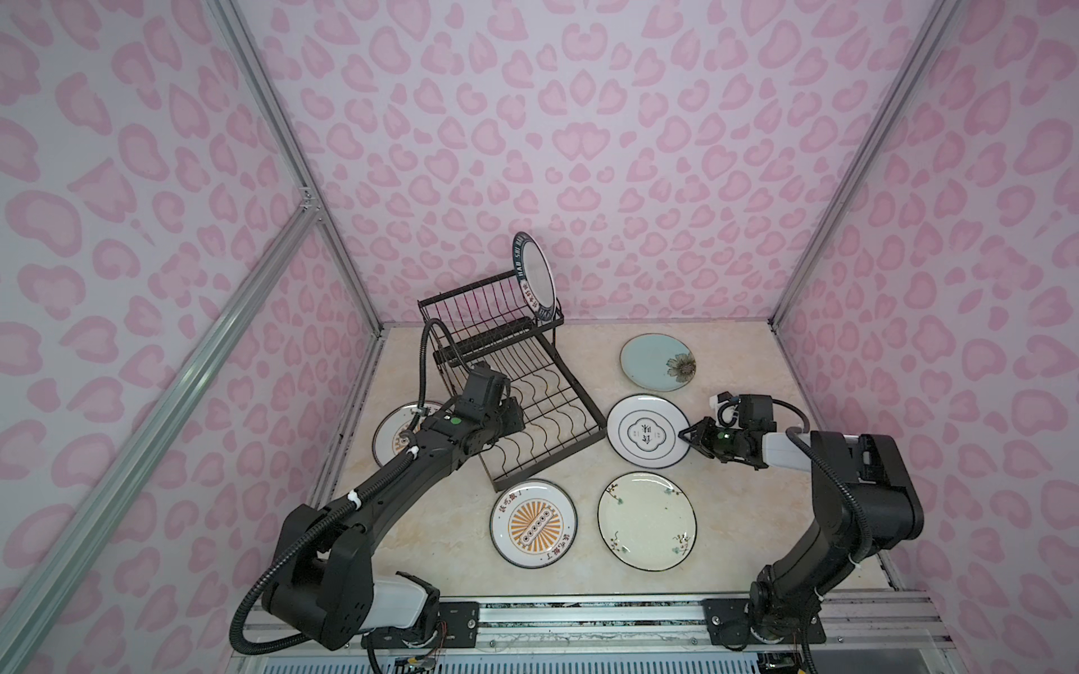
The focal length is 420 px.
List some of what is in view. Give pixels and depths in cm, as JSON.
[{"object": "cream floral rim plate", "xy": [647, 521], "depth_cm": 86.2}]
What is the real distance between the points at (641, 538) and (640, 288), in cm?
65.8
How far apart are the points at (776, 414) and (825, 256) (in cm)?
51.6
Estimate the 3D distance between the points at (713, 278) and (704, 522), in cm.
64.0
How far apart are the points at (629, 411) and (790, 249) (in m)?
0.595
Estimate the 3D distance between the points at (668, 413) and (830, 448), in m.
0.509
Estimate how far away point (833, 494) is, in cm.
49.8
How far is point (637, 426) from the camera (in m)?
1.005
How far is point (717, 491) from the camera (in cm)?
90.7
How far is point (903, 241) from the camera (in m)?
0.829
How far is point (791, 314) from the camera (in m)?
1.211
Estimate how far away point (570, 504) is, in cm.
87.6
